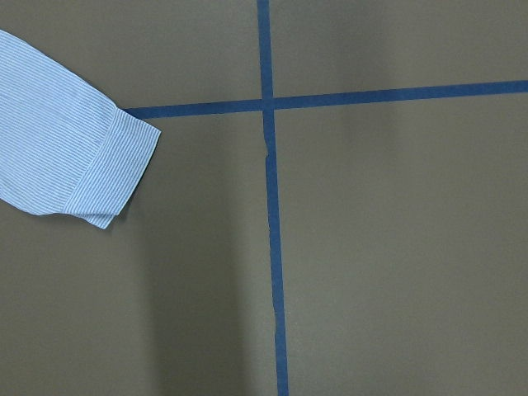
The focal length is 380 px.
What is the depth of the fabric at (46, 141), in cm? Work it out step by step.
True size ≈ 13.0 cm
Edges: (8, 202), (85, 82)
Size in the image = √((85 − 8)² + (202 − 82)²) = 143 px
Depth = focal length × true size ÷ size in the image = 380 × 13.0 ÷ 143 = 34.5 cm
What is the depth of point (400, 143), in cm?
32.5
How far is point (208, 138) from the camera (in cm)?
33.4
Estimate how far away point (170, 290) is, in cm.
34.5
